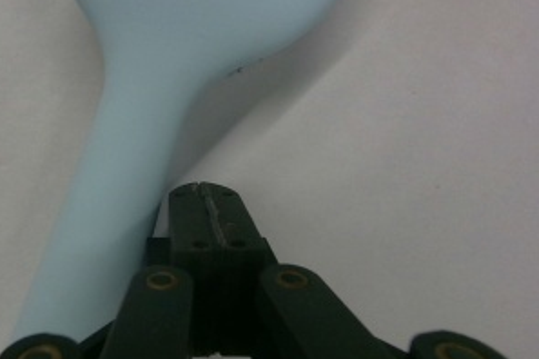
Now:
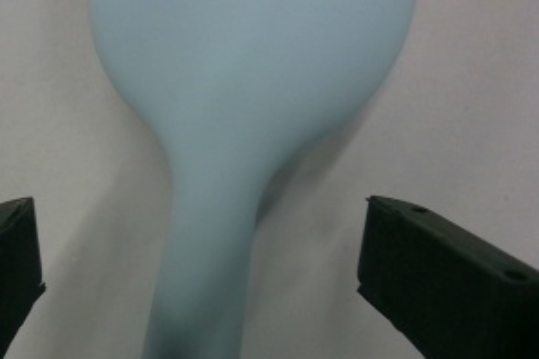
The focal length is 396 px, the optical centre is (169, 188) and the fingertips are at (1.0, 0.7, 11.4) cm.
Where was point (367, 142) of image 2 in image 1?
[316, 104]
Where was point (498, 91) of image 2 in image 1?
[446, 82]
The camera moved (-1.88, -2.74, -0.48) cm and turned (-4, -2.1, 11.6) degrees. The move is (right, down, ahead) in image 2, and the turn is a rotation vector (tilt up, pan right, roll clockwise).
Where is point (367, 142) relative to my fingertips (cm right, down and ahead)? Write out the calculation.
In image 1: (316, 104)
Lens distortion: small
Corrected for the turn = (316, 104) rotated by (4, 2.1, -11.6) degrees = (312, 43)
Shift in y = 43 - 142 = -99 px
Pixels from centre = 43 - 188 = -145 px
Depth = (focal length × move down - pixels from centre × move ahead) / shift = (396 × (-2.74) - (-145) × (-0.48)) / (-99) = (-1085.04 - 69.6) / (-99) = -1154.64 / (-99) = 11.7 cm
Right of the camera = (x - centre x) × depth / focal length = (367 - 169) × 11.7 / 396 = 5.8 cm
Down from the camera = (y - centre y) × depth / focal length = (142 - 188) × 11.7 / 396 = -1.4 cm
From the fingertips = (right, down, depth) - fingertips = (5.8, -1.4, 11.7) - (1.0, 0.7, 11.4) = (4.8, -2.1, 0.3) cm
Between the fingers? no
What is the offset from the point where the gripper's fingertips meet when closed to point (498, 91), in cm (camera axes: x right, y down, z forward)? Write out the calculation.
In image 1: (446, 82)
Lens distortion: small
Corrected for the turn = (446, 82) rotated by (4, 2.1, -11.6) degrees = (444, -10)
Shift in y = -10 - 91 = -101 px
Pixels from centre = -10 - 188 = -198 px
Depth = (focal length × move down - pixels from centre × move ahead) / shift = (396 × (-2.74) - (-198) × (-0.48)) / (-101) = (-1085.04 - 95.04) / (-101) = -1180.08 / (-101) = 11.7 cm
Right of the camera ≈ 9.9 cm
Down from the camera ≈ -2.9 cm
From the fingertips = (right, down, depth) - fingertips = (9.9, -2.9, 11.7) - (1.0, 0.7, 11.4) = (8.9, -3.6, 0.3) cm
Between the fingers? no
